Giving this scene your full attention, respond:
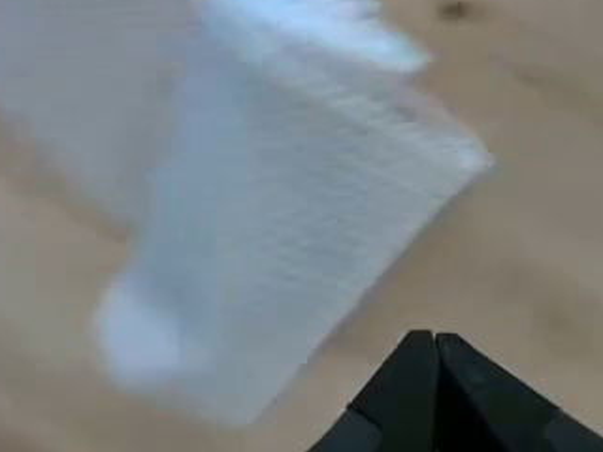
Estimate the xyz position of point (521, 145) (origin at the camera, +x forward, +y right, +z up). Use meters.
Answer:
(0.123, 0.046, 0.017)

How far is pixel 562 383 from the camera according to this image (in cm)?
13.7

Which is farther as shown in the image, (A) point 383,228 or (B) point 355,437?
(A) point 383,228

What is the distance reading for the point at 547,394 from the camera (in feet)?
0.458

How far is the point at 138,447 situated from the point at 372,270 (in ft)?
0.342

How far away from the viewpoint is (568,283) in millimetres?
129

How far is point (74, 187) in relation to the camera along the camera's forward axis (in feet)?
0.555

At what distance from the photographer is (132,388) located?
0.616 ft

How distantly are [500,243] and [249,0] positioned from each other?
0.246 ft

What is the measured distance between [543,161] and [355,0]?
2.01 inches

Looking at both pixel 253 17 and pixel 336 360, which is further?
pixel 336 360

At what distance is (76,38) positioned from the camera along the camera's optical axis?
0.153 meters

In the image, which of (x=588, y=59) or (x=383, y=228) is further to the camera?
(x=383, y=228)

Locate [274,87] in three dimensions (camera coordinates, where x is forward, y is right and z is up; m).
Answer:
(0.134, -0.005, 0.030)

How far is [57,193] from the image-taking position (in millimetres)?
172

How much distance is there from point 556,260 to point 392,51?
0.188 feet

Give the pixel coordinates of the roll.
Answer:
(274, 234)

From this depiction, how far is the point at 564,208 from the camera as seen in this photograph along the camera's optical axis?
0.407ft
